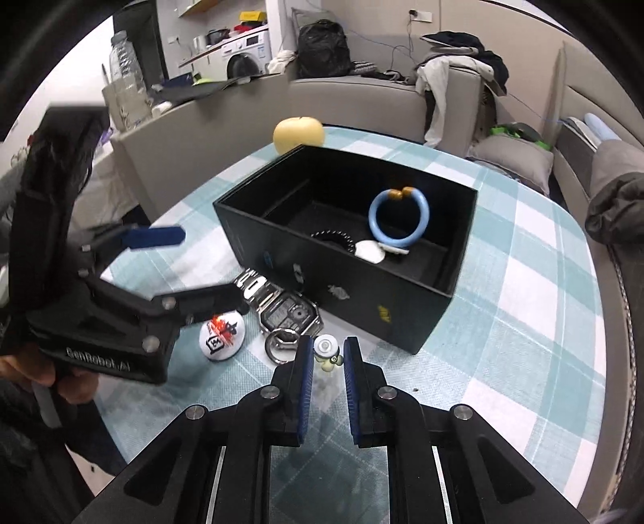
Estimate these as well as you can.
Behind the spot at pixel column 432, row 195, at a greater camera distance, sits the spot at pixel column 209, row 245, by 58 mm.
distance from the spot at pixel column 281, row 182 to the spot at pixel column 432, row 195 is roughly 138 mm
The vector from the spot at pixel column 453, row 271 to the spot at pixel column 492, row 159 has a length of 1302 mm.
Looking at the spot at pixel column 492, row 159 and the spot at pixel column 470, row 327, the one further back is the spot at pixel column 492, row 159.
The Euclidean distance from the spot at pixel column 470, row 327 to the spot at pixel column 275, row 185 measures 210 mm.
